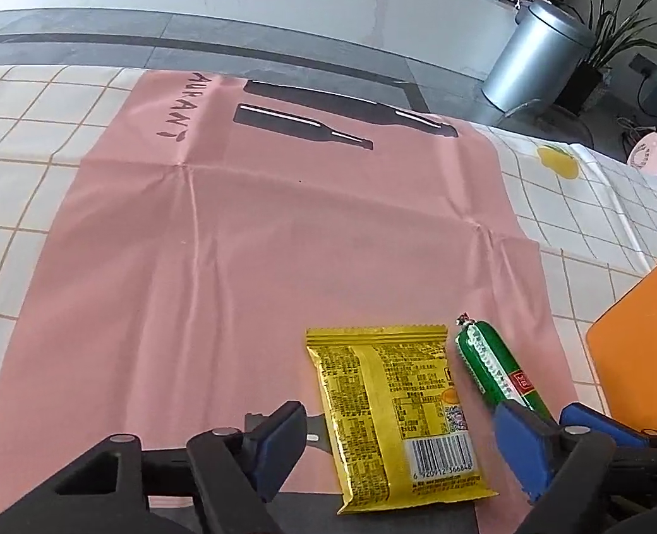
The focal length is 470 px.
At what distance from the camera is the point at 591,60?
158.1 cm

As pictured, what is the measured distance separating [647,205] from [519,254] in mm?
279

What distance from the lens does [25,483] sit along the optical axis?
0.14 m

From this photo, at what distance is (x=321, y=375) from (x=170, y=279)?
0.08m

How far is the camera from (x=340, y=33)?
4.658 feet

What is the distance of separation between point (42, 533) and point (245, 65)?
4.205 ft

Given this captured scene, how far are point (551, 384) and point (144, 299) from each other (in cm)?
21.7

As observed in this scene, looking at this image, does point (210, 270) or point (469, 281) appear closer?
point (210, 270)

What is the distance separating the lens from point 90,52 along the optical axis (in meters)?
1.06

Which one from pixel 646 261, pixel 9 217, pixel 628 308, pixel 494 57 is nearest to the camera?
pixel 9 217

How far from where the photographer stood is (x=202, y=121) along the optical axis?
0.949ft

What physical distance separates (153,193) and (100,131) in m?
0.07

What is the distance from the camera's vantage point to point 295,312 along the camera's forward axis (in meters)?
0.22

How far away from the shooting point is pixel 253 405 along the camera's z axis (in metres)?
0.19

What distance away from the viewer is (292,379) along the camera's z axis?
0.652 ft

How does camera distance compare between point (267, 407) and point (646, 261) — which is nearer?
point (267, 407)

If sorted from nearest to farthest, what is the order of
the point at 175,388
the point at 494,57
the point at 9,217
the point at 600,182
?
the point at 175,388, the point at 9,217, the point at 600,182, the point at 494,57

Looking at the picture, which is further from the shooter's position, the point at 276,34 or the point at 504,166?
the point at 276,34

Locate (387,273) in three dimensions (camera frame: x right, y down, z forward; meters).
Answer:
(0.032, 0.003, 0.251)

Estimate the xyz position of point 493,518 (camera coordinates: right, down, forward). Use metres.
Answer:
(0.070, 0.111, 0.177)

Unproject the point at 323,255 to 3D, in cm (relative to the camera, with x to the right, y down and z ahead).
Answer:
(-0.3, -0.6, 24.7)

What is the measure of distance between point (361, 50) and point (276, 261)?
1401mm

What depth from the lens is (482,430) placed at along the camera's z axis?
205mm
